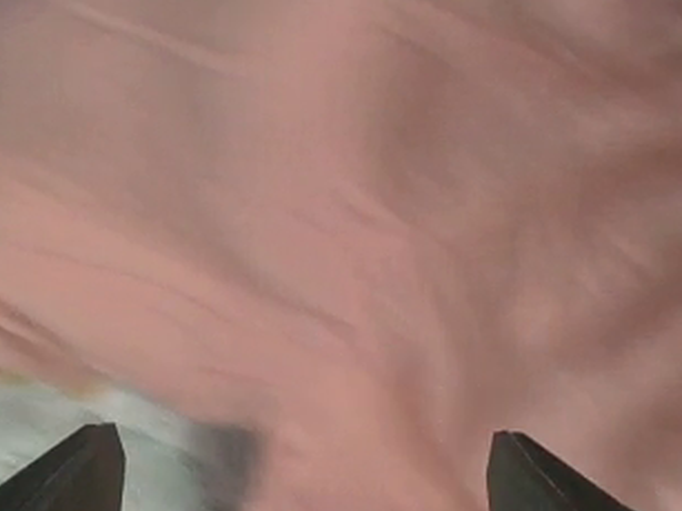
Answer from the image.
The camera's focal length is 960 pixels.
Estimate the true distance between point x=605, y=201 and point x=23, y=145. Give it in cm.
Best guess: 22.1 cm.
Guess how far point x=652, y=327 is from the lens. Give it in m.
Roughly 0.358 m from the viewpoint.
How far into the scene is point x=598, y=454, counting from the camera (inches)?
Roughly 18.0 in.
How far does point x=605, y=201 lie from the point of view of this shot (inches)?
Around 13.6 in.
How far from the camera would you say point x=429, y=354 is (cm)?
Close to 44.6 cm.
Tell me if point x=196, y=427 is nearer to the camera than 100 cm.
yes
